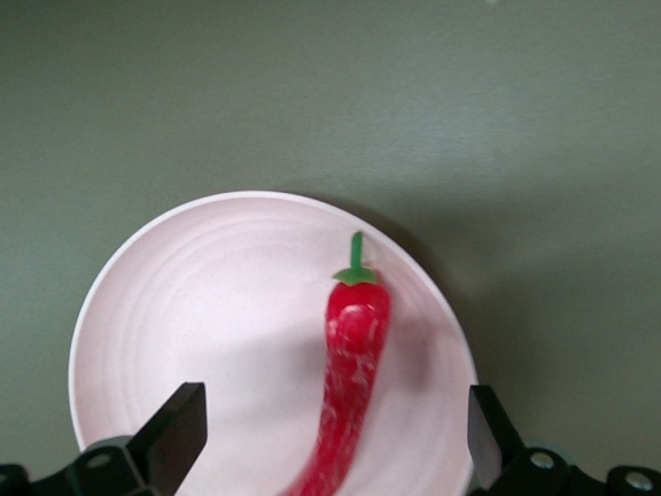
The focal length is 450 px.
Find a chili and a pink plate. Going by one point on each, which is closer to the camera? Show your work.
Chili: at (347, 377), depth ≈ 19.4 cm
Pink plate: at (203, 302), depth ≈ 22.4 cm
Depths: 19.4 < 22.4
Closer: chili
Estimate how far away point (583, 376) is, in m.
0.21
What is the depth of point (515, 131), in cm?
20.4
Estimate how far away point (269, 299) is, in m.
0.22
